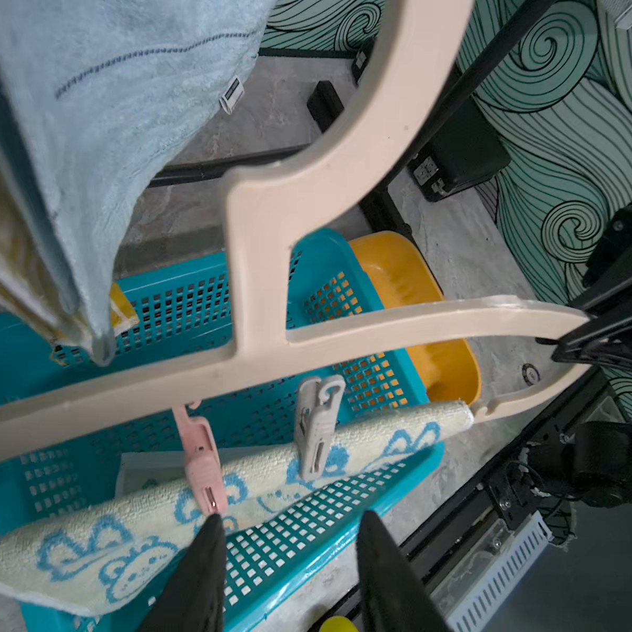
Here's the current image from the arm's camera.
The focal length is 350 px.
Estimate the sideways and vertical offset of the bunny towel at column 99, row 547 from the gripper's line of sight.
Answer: 9.4 cm to the left and 8.1 cm down
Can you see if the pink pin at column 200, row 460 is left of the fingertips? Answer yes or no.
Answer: Yes
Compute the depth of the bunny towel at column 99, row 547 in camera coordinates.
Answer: 17.2 cm
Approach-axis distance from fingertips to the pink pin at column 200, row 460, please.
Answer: 5.6 cm
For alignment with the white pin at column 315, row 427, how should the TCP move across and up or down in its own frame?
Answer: 1.1 cm to the right and 3.2 cm down
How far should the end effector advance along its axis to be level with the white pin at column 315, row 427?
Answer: 6.9 cm
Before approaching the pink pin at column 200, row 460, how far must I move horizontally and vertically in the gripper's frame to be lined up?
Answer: 4.1 cm to the left and 3.8 cm down
